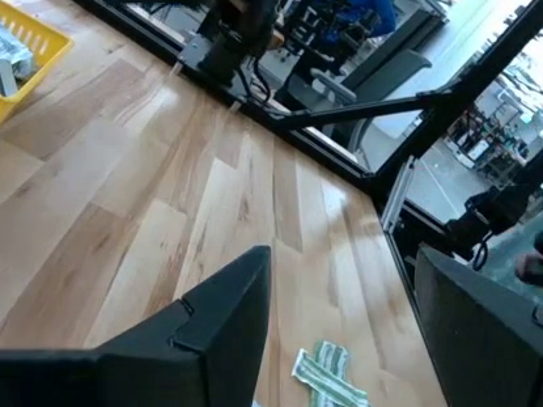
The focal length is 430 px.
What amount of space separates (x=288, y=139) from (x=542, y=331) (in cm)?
70.5

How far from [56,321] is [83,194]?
12.6cm

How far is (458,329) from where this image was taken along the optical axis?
79 mm

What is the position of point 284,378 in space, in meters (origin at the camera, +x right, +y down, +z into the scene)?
(0.011, 0.138, 0.335)

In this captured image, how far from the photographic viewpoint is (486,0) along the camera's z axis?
3603mm

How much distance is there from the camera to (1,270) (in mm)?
269

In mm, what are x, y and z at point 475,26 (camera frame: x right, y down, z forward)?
(1838, -1593, 3645)

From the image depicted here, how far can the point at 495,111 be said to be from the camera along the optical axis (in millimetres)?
3844

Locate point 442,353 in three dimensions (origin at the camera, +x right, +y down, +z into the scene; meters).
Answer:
(0.036, 0.032, 0.086)

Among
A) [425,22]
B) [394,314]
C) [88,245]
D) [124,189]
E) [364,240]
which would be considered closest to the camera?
[88,245]

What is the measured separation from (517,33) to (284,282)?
0.540 m

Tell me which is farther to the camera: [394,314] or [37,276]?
[394,314]

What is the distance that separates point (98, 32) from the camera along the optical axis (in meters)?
0.627

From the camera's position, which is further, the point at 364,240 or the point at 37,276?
the point at 364,240

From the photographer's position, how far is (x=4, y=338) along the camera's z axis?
241mm

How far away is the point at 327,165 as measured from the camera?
780mm

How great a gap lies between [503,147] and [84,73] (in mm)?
4081

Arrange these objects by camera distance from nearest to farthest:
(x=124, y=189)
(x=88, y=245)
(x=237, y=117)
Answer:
1. (x=88, y=245)
2. (x=124, y=189)
3. (x=237, y=117)

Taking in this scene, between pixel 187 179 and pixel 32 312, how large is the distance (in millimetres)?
235

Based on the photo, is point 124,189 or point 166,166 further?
point 166,166

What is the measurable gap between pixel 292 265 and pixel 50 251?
244mm

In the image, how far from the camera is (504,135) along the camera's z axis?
380.4 centimetres

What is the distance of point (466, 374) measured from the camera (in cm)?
7.7
